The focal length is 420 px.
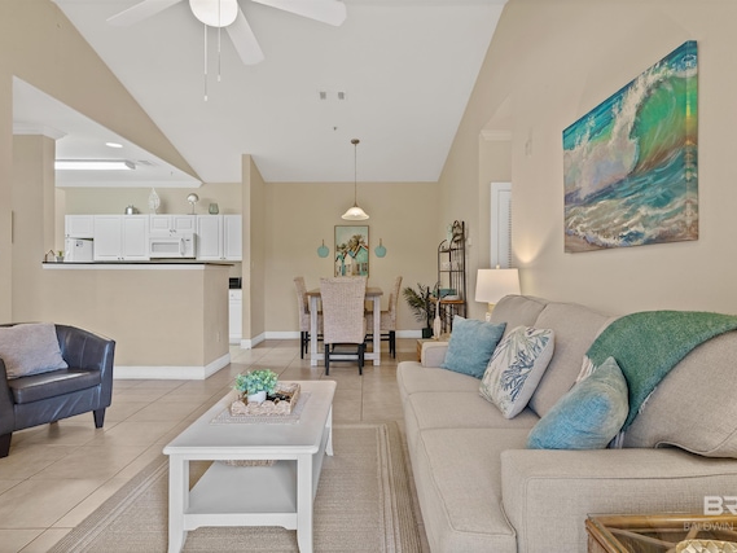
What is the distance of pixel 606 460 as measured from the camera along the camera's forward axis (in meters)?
1.06

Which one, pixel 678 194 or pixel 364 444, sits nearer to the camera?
pixel 678 194

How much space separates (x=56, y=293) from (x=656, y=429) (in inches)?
200

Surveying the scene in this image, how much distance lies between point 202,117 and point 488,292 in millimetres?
4264

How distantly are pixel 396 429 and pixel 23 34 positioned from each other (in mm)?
4251

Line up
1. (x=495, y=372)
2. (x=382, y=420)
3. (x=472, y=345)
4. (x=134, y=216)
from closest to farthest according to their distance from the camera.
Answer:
(x=495, y=372)
(x=472, y=345)
(x=382, y=420)
(x=134, y=216)

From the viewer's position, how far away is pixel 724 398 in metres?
1.04

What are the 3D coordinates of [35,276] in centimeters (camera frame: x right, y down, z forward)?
(-334, 0, 427)

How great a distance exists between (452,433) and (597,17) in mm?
2277

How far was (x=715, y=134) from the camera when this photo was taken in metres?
1.47

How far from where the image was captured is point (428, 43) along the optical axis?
13.9 ft

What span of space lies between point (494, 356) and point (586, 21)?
77.1 inches

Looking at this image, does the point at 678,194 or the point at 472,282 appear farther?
the point at 472,282

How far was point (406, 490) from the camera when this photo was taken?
209 cm

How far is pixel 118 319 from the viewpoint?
4.35 metres

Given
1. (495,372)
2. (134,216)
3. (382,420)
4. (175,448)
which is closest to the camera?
(175,448)

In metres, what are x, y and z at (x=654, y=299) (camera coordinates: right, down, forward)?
(1.24, 0.10, 1.80)

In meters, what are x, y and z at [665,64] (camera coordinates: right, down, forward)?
(1.21, -0.86, 1.68)

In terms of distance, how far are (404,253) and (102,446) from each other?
17.8 ft

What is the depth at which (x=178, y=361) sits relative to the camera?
439cm

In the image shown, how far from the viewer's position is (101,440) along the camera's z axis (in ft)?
9.11

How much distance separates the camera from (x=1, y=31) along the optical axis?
126 inches

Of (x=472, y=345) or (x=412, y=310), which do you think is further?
(x=412, y=310)
